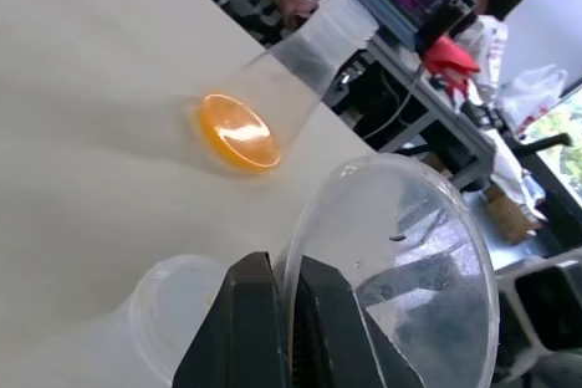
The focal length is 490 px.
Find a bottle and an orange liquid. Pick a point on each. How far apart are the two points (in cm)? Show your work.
Bottle: pixel (253, 116), depth ~ 47.4 cm
Orange liquid: pixel (238, 134), depth ~ 45.7 cm
Gap across the image ~ 2.6 cm
Depth gap = 47.4 - 45.7 = 1.7 cm
Distance = sqrt(gap across the image**2 + depth gap**2) = sqrt(2.6**2 + 1.7**2) = 3.1 cm
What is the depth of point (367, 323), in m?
0.072
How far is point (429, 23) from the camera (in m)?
1.323
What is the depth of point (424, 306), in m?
0.141
